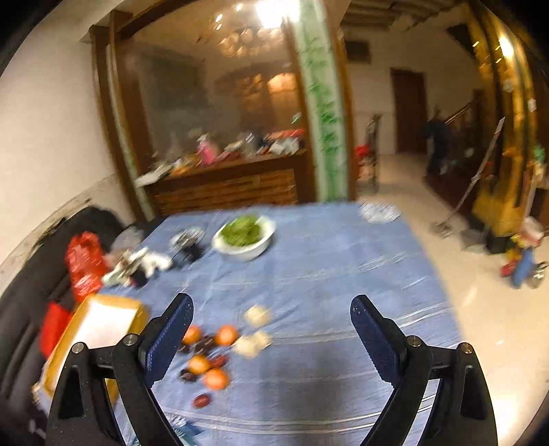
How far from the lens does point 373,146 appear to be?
2.19m

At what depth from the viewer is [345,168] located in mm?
1256

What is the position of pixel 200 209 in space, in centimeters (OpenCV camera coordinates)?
(-46.5, -18.0, 133.0)

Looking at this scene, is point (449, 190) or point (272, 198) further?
point (449, 190)

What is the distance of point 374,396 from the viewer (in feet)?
0.66

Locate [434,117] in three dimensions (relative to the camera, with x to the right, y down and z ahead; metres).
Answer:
(2.298, -1.674, 1.928)

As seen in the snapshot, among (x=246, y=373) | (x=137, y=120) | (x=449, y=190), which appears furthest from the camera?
(x=449, y=190)

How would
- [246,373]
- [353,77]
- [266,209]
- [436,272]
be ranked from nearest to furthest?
1. [246,373]
2. [436,272]
3. [266,209]
4. [353,77]

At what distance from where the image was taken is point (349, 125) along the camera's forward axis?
1.01m

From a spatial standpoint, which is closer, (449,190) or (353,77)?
(449,190)

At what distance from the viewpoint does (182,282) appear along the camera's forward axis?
0.47 metres

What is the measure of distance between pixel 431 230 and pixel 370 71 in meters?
3.56

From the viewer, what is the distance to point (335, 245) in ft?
1.61

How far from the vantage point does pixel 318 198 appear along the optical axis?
4.215 feet

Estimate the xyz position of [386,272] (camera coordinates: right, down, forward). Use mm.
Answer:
(239, 74, 383)

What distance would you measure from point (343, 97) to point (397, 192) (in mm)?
1860

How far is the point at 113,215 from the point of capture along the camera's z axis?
1288 mm

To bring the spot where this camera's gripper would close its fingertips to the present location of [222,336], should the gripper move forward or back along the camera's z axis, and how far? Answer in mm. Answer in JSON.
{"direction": "forward", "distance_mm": 178}

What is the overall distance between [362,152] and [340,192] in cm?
129.8

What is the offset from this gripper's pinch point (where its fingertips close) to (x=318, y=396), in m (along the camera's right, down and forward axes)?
(0.064, 0.184, 0.094)

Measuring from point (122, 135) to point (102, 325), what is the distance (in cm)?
156.7

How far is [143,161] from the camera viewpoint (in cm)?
130.9

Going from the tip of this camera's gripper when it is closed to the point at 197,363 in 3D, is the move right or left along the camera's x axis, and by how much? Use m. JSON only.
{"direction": "left", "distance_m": 0.114}

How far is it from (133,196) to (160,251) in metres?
1.28

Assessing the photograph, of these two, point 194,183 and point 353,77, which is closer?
point 194,183

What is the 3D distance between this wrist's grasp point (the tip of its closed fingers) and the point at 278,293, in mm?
287

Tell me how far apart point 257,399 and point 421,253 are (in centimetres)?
44.9
